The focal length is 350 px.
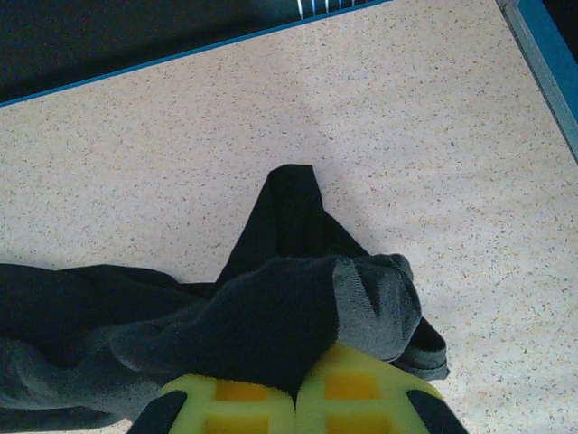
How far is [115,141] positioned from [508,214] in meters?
0.48

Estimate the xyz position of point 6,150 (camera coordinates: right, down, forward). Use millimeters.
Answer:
(-400, -99, 493)

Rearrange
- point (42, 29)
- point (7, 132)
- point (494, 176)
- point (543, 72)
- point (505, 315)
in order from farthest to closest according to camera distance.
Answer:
point (7, 132) > point (42, 29) > point (543, 72) > point (494, 176) > point (505, 315)

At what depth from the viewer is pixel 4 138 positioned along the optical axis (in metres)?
0.50

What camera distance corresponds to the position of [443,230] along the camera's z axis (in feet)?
1.21

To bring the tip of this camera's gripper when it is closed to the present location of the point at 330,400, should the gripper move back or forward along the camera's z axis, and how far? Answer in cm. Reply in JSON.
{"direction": "back", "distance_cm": 3.1}

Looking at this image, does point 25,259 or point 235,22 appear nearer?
point 25,259

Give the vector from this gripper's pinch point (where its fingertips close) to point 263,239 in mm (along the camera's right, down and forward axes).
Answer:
(-31, -15, 289)

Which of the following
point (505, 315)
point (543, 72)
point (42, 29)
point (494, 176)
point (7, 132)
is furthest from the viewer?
point (7, 132)

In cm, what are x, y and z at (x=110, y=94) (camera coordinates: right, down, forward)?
(-25.3, -17.8, 49.4)

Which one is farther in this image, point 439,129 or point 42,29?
point 42,29

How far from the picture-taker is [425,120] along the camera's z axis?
40.8 cm

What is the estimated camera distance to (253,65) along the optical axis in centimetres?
47.1

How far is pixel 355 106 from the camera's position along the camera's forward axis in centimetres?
42.8

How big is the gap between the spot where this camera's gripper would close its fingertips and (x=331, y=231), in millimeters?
289

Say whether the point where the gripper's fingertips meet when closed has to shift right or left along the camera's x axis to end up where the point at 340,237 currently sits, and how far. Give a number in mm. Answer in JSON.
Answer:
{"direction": "right", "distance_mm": 52}

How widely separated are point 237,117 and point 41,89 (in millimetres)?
331

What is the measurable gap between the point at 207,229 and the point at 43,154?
10.76 inches

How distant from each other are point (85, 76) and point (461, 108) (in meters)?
0.53

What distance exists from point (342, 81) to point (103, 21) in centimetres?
31.8

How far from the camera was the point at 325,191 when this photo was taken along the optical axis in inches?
15.81

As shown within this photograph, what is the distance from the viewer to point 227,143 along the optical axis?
0.44 meters

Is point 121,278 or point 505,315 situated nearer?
point 505,315

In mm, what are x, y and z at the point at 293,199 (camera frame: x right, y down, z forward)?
(4, -24, 395)

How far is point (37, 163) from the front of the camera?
1.570ft

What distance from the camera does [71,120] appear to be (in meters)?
0.49
